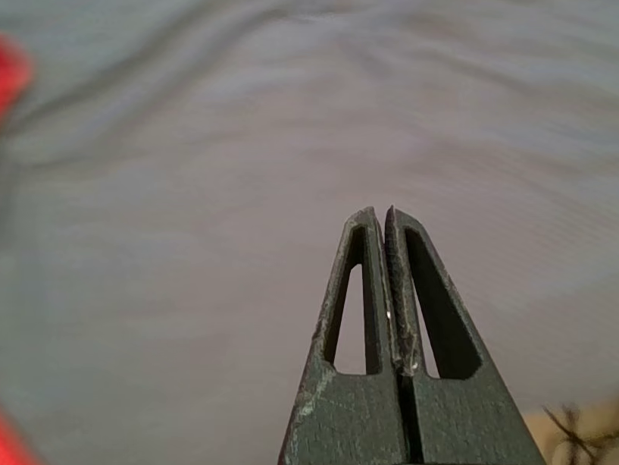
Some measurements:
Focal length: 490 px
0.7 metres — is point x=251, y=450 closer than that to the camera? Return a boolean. True
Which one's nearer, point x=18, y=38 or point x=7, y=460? point x=7, y=460
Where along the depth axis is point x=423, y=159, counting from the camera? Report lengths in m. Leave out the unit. 0.414
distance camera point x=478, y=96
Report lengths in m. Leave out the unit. 0.433
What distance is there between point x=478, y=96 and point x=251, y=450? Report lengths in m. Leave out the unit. 0.352
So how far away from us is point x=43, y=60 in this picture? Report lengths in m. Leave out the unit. 0.411
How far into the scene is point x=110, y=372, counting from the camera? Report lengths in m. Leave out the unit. 0.361
